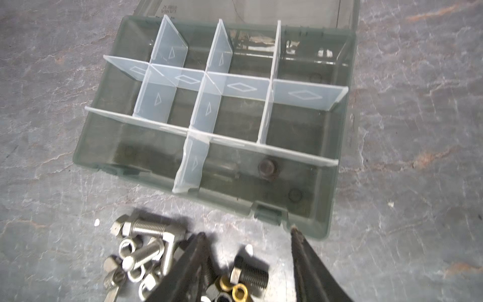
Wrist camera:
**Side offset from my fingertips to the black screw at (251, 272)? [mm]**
6 to the right

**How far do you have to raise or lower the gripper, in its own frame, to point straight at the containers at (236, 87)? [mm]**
53 up

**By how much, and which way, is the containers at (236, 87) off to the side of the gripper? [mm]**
11 to the left

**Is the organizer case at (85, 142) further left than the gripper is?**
Yes.

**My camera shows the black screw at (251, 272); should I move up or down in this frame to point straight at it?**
down

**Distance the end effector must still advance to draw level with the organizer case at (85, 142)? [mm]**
135

